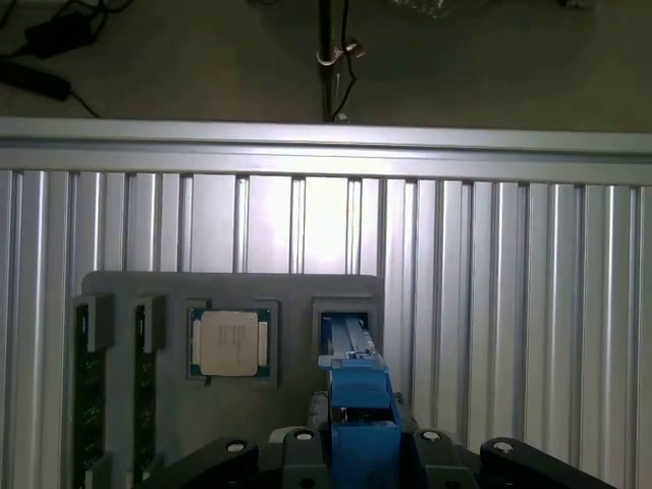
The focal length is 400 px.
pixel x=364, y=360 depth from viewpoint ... 12.7 cm
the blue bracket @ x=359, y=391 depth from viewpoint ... 11.1 cm
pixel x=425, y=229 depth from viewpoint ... 28.1 cm
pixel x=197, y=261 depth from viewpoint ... 27.9 cm
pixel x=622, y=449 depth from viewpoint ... 27.8 cm
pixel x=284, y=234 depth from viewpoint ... 28.0 cm
